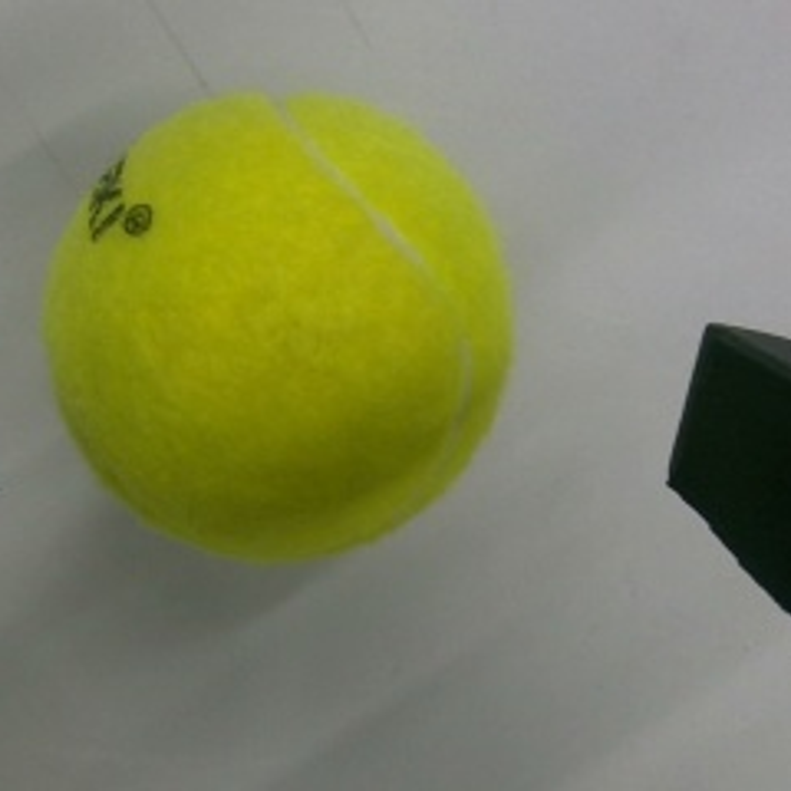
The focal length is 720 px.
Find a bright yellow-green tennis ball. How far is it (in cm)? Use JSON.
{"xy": [278, 331], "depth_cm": 7.6}
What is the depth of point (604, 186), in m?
0.144
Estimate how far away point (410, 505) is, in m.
0.092
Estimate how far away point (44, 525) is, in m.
0.139
